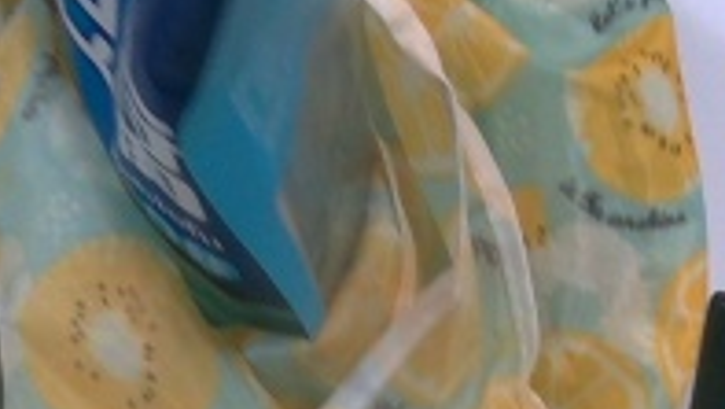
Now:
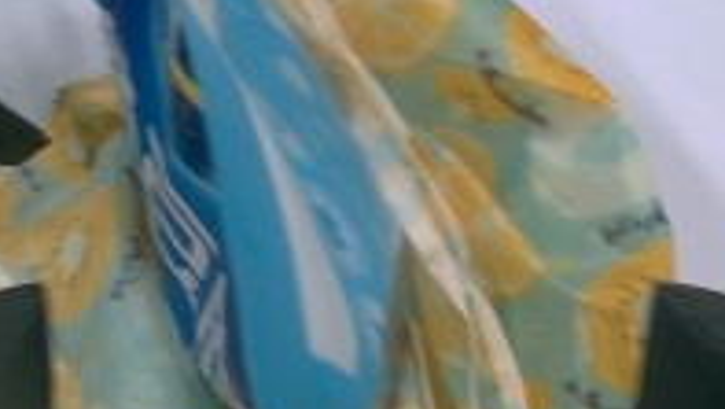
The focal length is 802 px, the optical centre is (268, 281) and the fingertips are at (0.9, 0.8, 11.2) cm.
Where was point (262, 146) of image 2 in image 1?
out of view
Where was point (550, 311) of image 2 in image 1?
[536, 100]
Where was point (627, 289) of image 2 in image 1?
[625, 64]
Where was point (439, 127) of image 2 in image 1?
out of view
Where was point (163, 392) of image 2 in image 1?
[83, 207]
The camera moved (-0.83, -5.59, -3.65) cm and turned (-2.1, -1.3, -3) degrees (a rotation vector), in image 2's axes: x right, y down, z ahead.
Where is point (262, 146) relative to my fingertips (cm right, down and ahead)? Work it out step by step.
Same point in image 1: out of view, so can't triangulate
Estimated depth ~ 15.6 cm
Right of the camera = (x - centre x) * depth / focal length = (262 - 268) * 15.6 / 802 = -0.1 cm
Down from the camera = (y - centre y) * depth / focal length = (146 - 281) * 15.6 / 802 = -2.6 cm
Offset = (right, down, depth) - fingertips = (-0.1, -2.6, 15.6) - (0.9, 0.8, 11.2) = (-1.0, -3.4, 4.4) cm
Is that point where the fingertips would close? no
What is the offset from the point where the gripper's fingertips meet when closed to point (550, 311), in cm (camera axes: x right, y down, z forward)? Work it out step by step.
Same point in image 1: (536, 100)
Lens distortion: small
Corrected for the turn = (536, 100) rotated by (2.1, 1.3, 3) degrees = (569, 82)
Disparity in y = 82 - 311 = -229 px
Pixels from centre = 82 - 281 = -199 px
Depth = (focal length * move down - pixels from centre * move ahead) / disparity = (802 * (-5.59) - (-199) * (-3.65)) / (-229) = (-4483.18 - 726.35) / (-229) = -5209.53 / (-229) = 22.7 cm
Right of the camera = (x - centre x) * depth / focal length = (550 - 268) * 22.7 / 802 = 8.0 cm
Down from the camera = (y - centre y) * depth / focal length = (311 - 281) * 22.7 / 802 = 0.8 cm
Offset = (right, down, depth) - fingertips = (8.0, 0.8, 22.7) - (0.9, 0.8, 11.2) = (7.1, 0.0, 11.5) cm
Is that point where the fingertips would close? no
